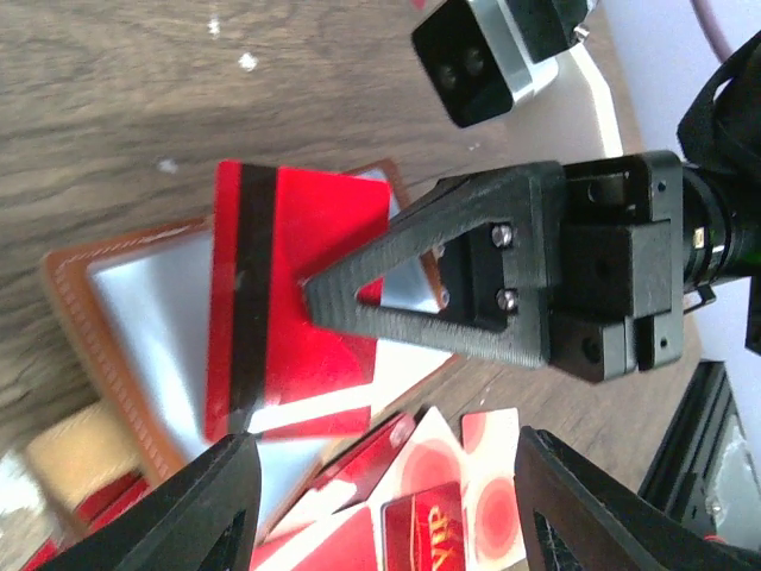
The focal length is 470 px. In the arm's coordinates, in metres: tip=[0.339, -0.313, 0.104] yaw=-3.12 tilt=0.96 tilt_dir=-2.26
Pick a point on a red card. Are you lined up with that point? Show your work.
Red card: at (421, 522)
Spot straight below the gripper: (206, 435)
Gap right in the image: about 0.104 m
Gap up in the image: about -0.044 m
Image right, in the arm's axes = (cos(yaw), sin(yaw)) = (cos(-3.12), sin(-3.12)) = (-1.000, -0.022)
Image up, in the arm's axes = (-sin(yaw), cos(yaw)) = (0.022, -1.000)
Move = gap right * image right + gap up * image up = 0.104 * (-1.000, -0.022) + (-0.044) * (0.022, -1.000) = (-0.105, 0.042) m
Goal = tip + move = (0.339, -0.313) + (-0.105, 0.042) = (0.234, -0.271) m
Length of the move = sqrt((-0.105)^2 + 0.042^2) = 0.113 m
Lined up (within 0.02 m)? 0.113 >= 0.02, so no
